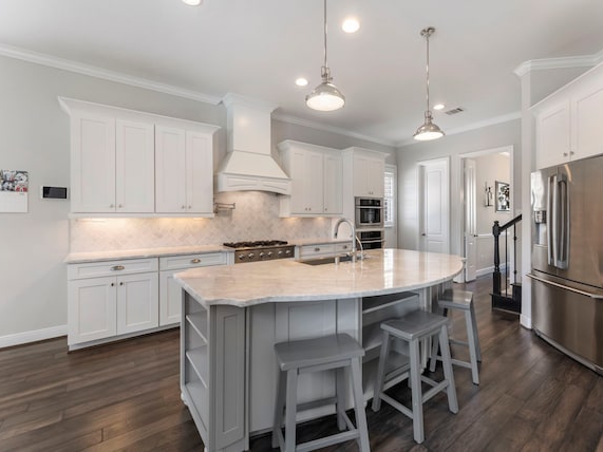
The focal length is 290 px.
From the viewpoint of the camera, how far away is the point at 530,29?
2.58 m

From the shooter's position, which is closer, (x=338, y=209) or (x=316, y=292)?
(x=316, y=292)

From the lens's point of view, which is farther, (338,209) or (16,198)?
(338,209)

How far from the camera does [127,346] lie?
3070 mm

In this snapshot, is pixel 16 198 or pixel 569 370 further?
pixel 16 198

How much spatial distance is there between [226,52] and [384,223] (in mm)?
4476

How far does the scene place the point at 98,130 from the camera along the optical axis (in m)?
3.18

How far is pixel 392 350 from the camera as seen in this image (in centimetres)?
226

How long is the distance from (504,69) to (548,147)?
3.57ft

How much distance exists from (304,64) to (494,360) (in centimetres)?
354

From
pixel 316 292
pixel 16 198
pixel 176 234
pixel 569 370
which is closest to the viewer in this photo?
pixel 316 292

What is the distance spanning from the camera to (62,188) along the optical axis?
3.28m

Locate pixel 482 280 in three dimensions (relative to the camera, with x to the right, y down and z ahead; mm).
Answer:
(3683, 1107, 5824)

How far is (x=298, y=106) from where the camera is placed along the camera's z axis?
14.7ft

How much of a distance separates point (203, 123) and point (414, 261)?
3.30 meters

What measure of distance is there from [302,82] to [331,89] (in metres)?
1.93

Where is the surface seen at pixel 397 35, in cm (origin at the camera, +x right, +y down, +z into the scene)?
(90, -177, 269)

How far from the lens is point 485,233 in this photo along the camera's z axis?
6459mm

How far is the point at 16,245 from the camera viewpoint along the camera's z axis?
10.2 feet

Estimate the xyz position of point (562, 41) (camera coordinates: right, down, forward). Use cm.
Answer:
(257, -181, 278)

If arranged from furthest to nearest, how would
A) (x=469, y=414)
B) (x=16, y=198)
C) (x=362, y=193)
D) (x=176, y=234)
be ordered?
(x=362, y=193), (x=176, y=234), (x=16, y=198), (x=469, y=414)

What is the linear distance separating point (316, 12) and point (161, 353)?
3394 millimetres

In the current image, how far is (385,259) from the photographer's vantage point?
2.61 m
